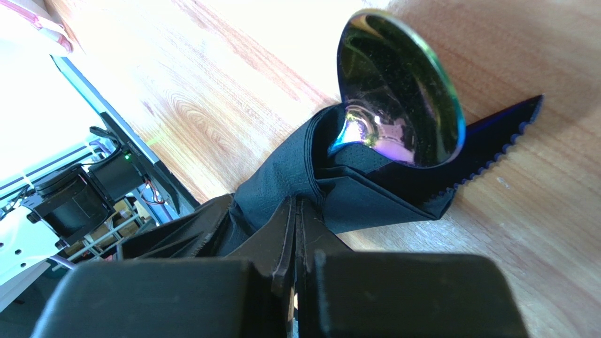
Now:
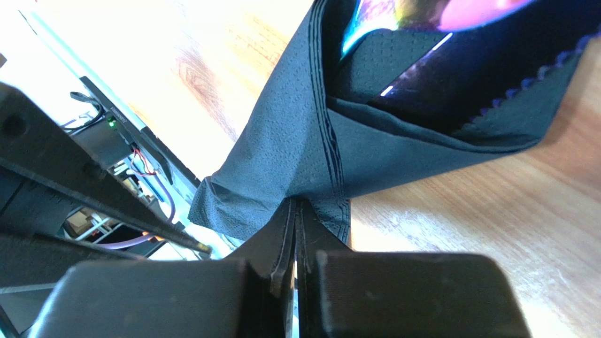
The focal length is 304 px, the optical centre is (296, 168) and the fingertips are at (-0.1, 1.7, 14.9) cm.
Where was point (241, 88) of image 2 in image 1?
[247, 144]
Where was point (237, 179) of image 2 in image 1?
[249, 209]
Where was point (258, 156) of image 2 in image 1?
[266, 193]
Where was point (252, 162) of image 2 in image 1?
[261, 197]
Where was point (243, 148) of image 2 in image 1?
[255, 186]
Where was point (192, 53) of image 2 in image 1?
[204, 107]
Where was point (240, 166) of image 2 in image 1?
[251, 199]
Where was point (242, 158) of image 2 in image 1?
[254, 193]
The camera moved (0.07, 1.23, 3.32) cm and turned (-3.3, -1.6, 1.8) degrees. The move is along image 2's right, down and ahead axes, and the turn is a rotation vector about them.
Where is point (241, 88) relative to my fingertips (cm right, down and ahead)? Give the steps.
Same point in image 1: (247, 144)
Lens distortion: small
Corrected for the turn = (247, 144) rotated by (3.3, 1.6, -1.8) degrees = (254, 128)
Shift in y = 128 - 88 = 40 px
Pixels from centre = 128 - 168 = -40 px
Depth = (focal length · move down - pixels from centre · move ahead) / shift = (304 · 1.23 - (-40) · 3.32) / 40 = (373.92 - (-132.8)) / 40 = 506.72 / 40 = 12.7 cm
Right of the camera = (x - centre x) · depth / focal length = (241 - 296) · 12.7 / 304 = -2.3 cm
Down from the camera = (y - centre y) · depth / focal length = (88 - 168) · 12.7 / 304 = -3.3 cm
From the fingertips = (right, down, depth) - fingertips = (-2.3, -3.3, 12.7) - (-0.1, 1.7, 14.9) = (-2.2, -5.0, -2.2) cm
Would closing now pinch that exact spot? no
